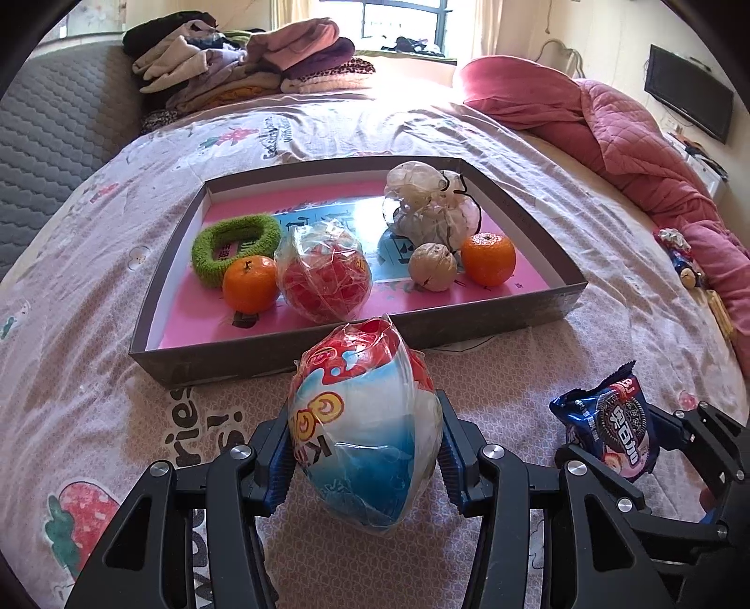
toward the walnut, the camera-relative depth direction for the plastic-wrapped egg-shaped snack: farther
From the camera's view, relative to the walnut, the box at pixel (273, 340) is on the left.
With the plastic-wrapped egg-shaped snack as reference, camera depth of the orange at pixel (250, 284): farther.
